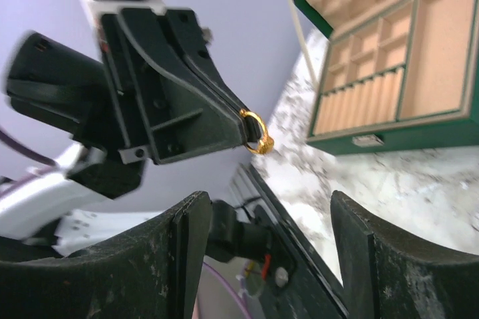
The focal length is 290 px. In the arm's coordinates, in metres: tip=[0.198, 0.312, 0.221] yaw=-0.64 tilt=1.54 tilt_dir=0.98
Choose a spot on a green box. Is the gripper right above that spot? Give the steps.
Green box: at (435, 135)
Where the gripper would land: (474, 265)
Error right in the image ≈ 0.027 m, ignoring height (the point only appears left of the landing spot because of the viewpoint)
Error up in the image ≈ 0.108 m
Image right, in the arm's axes = (cos(yaw), sin(yaw)) = (cos(-0.64), sin(-0.64)) = (0.802, -0.597)
Image up, in the arm's axes = (-sin(yaw), cos(yaw)) = (0.597, 0.802)
Move = error right * image right + error up * image up = 0.027 * (0.802, -0.597) + 0.108 * (0.597, 0.802) = (0.086, 0.070) m
Goal = tip + move = (0.198, 0.312) + (0.086, 0.070) = (0.284, 0.382) m
Distance to move = sqrt(0.086^2 + 0.070^2) = 0.111 m
Lined up (within 0.02 m)? 0.111 >= 0.02, so no
